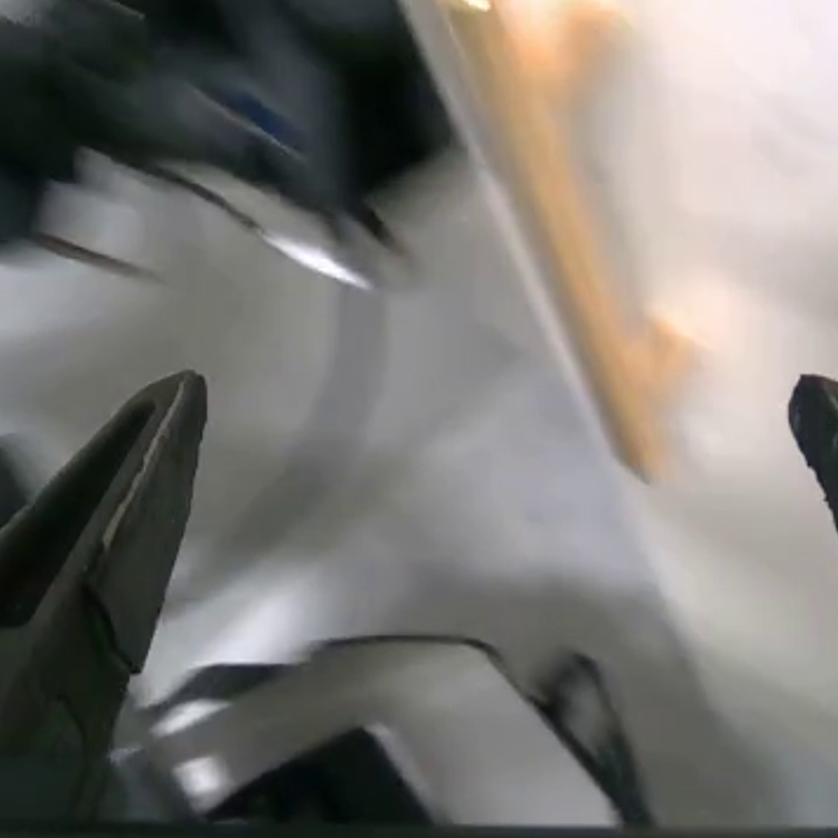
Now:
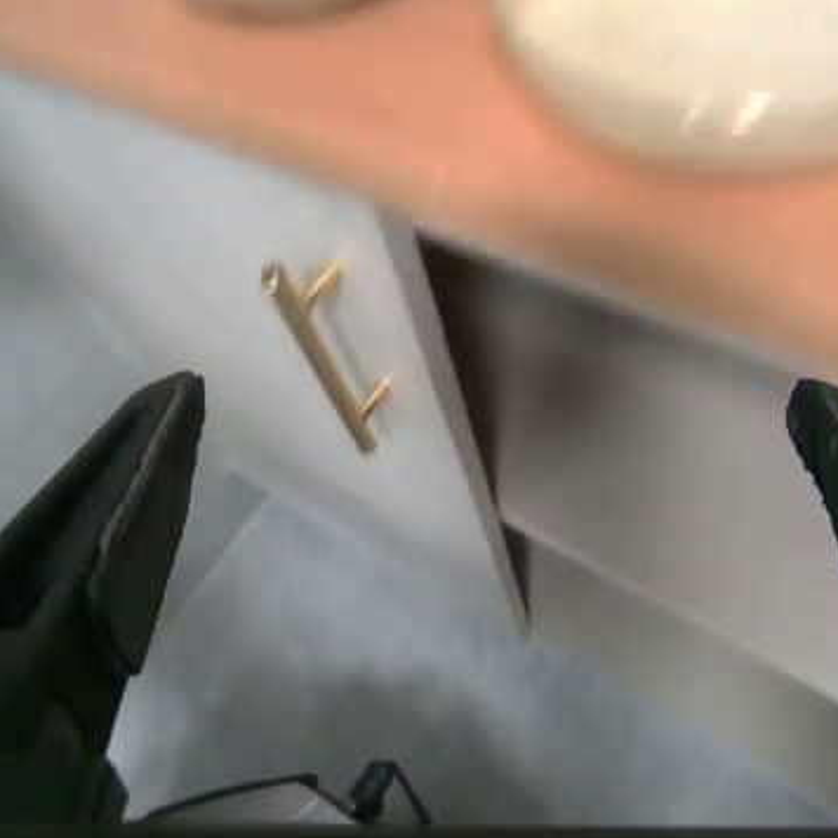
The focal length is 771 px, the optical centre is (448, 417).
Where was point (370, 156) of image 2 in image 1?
out of view
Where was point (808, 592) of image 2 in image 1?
out of view
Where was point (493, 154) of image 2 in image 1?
out of view
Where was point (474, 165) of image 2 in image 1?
out of view
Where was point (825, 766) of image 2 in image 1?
out of view
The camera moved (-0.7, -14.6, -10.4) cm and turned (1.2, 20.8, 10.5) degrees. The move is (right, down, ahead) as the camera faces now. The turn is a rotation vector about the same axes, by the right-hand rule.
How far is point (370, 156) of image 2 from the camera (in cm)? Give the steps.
Match in image 1: out of view, so can't triangulate
Depth by eye ≈ 22.2 cm
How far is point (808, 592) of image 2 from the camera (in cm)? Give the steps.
Match in image 1: out of view, so can't triangulate
Depth by eye ≈ 48.9 cm
